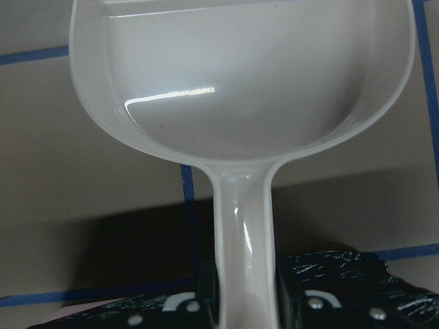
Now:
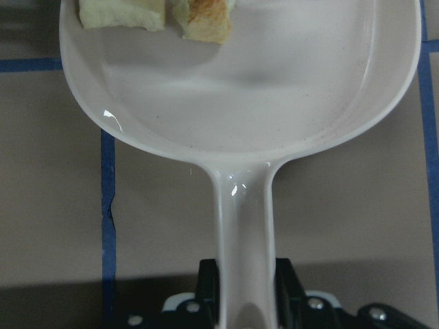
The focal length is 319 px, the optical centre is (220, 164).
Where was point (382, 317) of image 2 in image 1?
on the gripper
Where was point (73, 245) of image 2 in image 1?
[159, 176]
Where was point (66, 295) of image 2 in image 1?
[156, 214]
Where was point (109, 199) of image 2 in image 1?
hidden
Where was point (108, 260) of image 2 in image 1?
[187, 187]
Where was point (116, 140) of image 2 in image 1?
hidden
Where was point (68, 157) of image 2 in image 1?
hidden
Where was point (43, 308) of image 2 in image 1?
[139, 224]
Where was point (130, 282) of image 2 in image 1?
[205, 203]
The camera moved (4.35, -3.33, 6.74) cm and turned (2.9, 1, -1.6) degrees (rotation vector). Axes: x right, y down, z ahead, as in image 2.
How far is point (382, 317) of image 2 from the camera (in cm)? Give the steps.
In image 1: it moves with the camera, so can't triangulate
Depth ≈ 10.2 cm
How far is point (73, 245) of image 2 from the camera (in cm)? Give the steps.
In image 1: (159, 176)
Lens distortion: small
Corrected for the turn = (159, 176) rotated by (-2.9, -1, 1.6) degrees = (152, 190)
Disparity in x = 152 - 73 = 79 px
Pixels from centre = 152 - 220 = -68 px
Depth = (focal length * move right - pixels from centre * move ahead) / disparity = (319 * 4.35 - (-68) * 6.74) / 79 = (1387.65 - (-458.32)) / 79 = 1845.97 / 79 = 23.4 cm
